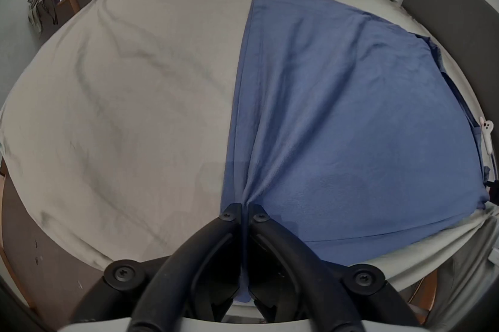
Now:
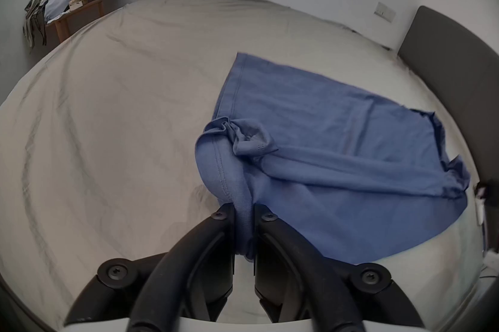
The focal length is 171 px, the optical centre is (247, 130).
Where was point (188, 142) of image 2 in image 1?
[237, 15]
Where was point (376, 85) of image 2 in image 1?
[374, 13]
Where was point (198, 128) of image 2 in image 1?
[243, 10]
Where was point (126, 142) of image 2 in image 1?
[189, 19]
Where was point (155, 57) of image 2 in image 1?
out of view
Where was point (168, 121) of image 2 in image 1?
[219, 9]
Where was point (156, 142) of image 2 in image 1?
[213, 16]
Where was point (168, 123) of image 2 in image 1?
[220, 9]
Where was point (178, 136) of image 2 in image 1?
[229, 13]
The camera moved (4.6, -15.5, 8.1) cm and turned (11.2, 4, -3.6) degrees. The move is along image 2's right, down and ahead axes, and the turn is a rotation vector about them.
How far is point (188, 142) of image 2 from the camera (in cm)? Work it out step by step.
In image 1: (237, 15)
Lens distortion: too large to triangulate
Depth ~ 19.1 cm
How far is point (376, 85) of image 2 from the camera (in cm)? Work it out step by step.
In image 1: (374, 13)
Lens distortion: too large to triangulate
Depth ~ 39.4 cm
